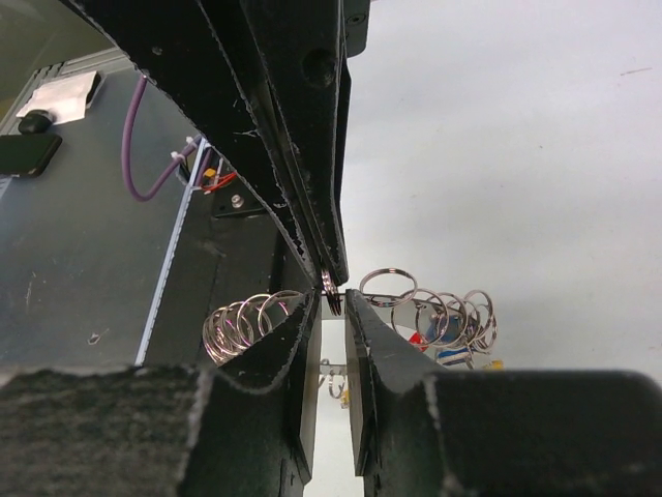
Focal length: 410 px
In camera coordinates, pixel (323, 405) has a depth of 12.3 inches.
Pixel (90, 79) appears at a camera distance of 26.5 inches.
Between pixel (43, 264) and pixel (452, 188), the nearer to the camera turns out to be pixel (452, 188).
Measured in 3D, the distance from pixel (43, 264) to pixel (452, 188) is 19.0 inches.
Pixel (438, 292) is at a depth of 13.0 inches.
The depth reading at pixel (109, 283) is 17.4 inches.
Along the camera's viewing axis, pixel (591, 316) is 11.3 inches out.
